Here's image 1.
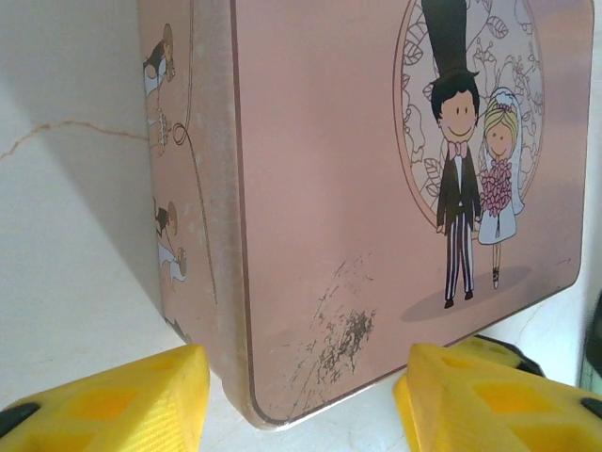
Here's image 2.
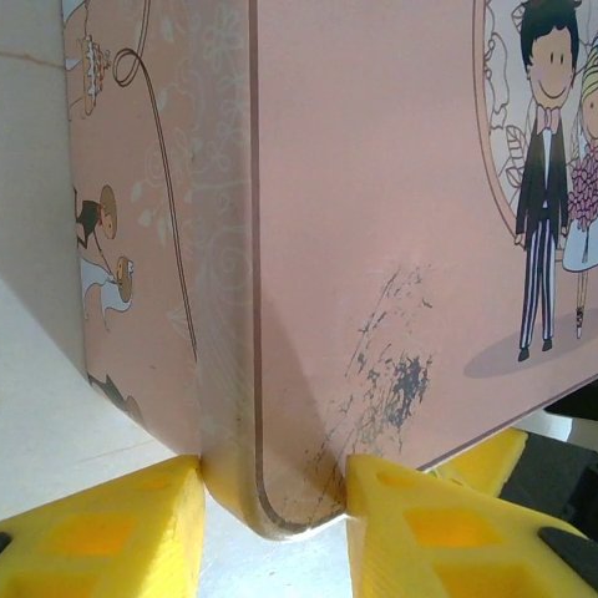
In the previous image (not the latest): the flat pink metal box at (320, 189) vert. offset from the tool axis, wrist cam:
34 mm up.
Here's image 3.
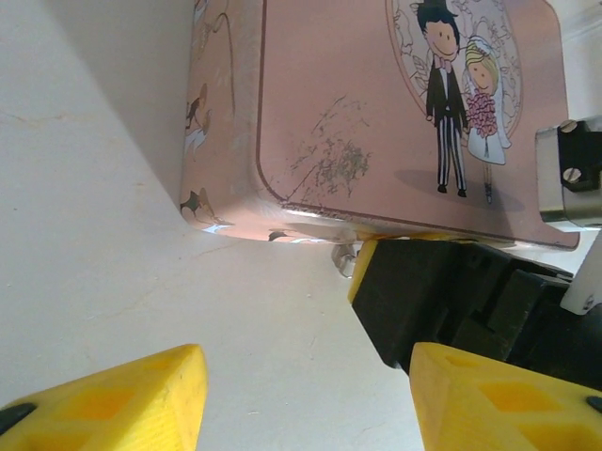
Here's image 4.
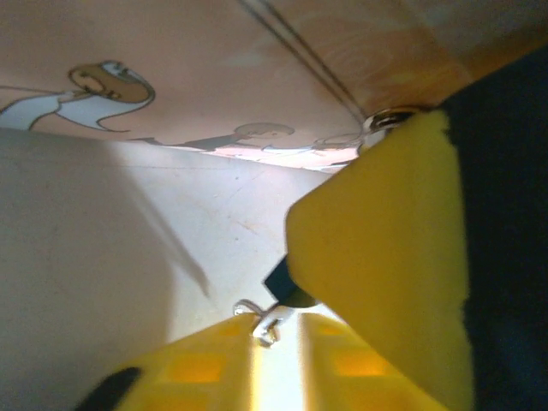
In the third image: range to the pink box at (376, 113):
147 mm.
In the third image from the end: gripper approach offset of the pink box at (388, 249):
22 mm.
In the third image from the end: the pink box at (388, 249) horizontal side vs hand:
Right.
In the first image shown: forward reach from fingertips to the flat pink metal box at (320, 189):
34 mm.
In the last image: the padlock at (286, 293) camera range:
78 mm.
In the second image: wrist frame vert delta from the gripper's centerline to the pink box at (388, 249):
39 mm up.
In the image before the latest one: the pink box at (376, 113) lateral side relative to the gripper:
Right.
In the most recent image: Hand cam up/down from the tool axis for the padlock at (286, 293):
Up.
